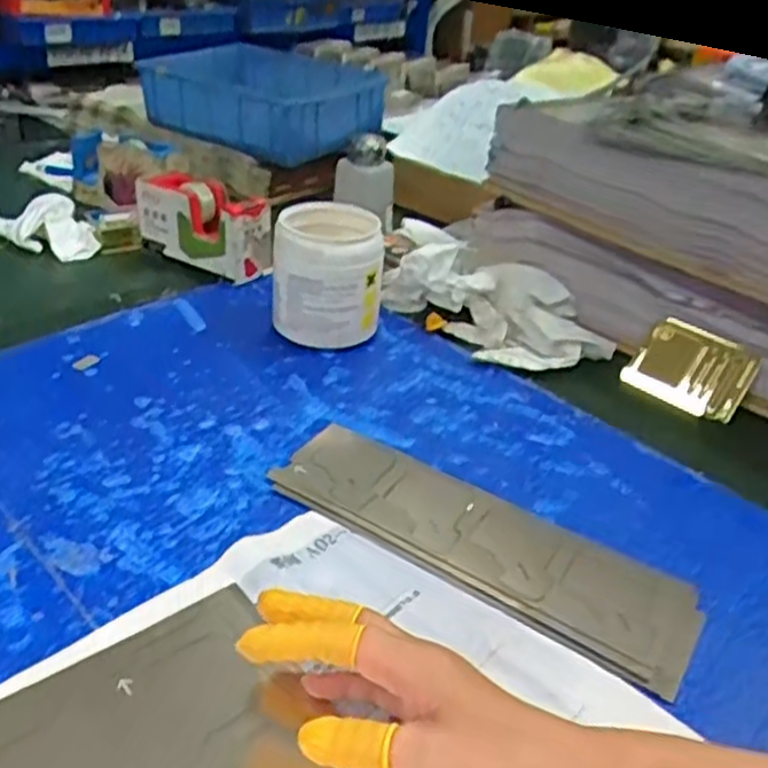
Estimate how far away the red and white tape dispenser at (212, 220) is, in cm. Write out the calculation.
Edge pixels: (135, 197), (272, 250)
True size: about 15.1 cm
Size in pixels = sqrt((272 - 135)^2 + (250 - 197)^2) = 147 px
Focal length: about 780 px
Depth = focal length * true size / size in pixels = 780 * 15.1 / 147 = 80.1 cm
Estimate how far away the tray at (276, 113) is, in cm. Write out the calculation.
Edge pixels: (137, 70), (381, 123)
True size: about 32.7 cm
Size in pixels = sqrt((381 - 137)^2 + (123 - 70)^2) = 250 px
Depth = focal length * true size / size in pixels = 780 * 32.7 / 250 = 102.0 cm
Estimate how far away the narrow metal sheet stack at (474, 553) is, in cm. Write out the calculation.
Edge pixels: (302, 445), (693, 653)
True size: about 29.0 cm
Size in pixels = sqrt((693 - 302)^2 + (653 - 445)^2) = 443 px
Depth = focal length * true size / size in pixels = 780 * 29.0 / 443 = 51.1 cm
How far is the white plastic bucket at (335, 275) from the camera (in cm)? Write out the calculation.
Edge pixels: (328, 201), (328, 349)
True size: about 13.3 cm
Size in pixels = 349 - 201 = 148 px
Depth = focal length * true size / size in pixels = 780 * 13.3 / 148 = 70.1 cm
